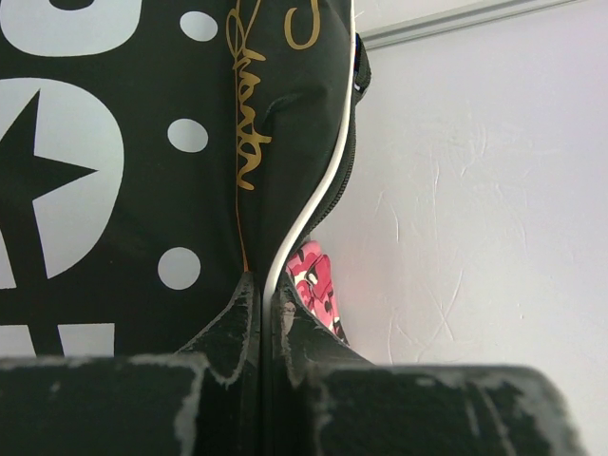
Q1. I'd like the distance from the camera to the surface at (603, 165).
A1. 0.695 m

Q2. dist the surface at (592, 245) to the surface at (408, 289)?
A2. 0.305 m

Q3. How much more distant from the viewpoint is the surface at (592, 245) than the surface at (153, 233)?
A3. 0.537 m

